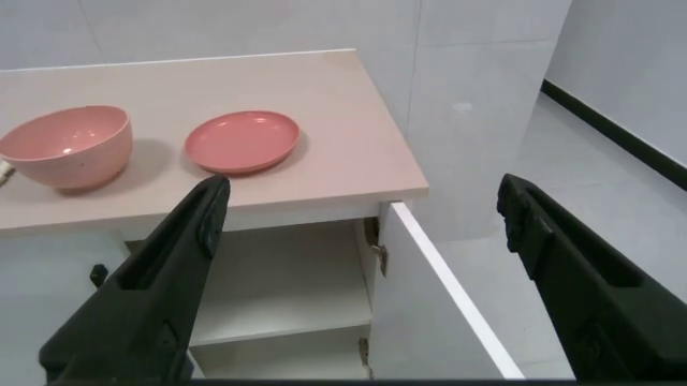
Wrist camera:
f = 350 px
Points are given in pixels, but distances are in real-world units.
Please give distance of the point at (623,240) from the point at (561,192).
0.28 m
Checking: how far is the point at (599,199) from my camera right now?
1.43 m
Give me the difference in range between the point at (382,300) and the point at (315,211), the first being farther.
0.12 m
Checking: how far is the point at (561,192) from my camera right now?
1.47 m
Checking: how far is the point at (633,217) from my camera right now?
1.36 m
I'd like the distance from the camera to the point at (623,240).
1.29 m
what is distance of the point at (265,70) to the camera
0.79 m
